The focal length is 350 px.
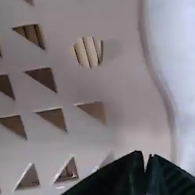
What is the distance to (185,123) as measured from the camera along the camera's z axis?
0.218m

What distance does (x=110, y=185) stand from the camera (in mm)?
113

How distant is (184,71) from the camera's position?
0.208m

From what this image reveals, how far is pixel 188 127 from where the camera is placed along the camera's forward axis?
0.715 ft

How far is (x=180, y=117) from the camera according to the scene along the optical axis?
216 millimetres

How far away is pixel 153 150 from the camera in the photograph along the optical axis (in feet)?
0.679

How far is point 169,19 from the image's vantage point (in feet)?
0.653

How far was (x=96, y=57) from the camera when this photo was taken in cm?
18.9

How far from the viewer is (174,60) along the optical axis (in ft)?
0.675
